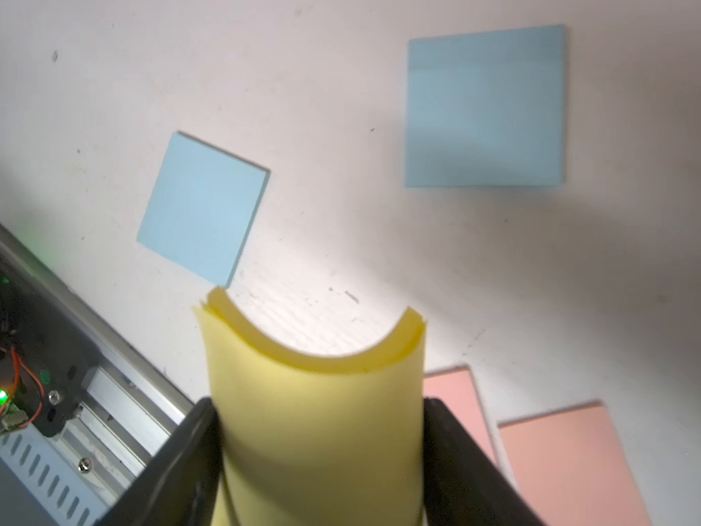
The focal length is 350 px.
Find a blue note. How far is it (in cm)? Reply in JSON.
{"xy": [486, 81], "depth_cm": 19.1}
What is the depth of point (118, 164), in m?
0.252
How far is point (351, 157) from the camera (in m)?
0.209
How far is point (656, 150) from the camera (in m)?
0.172
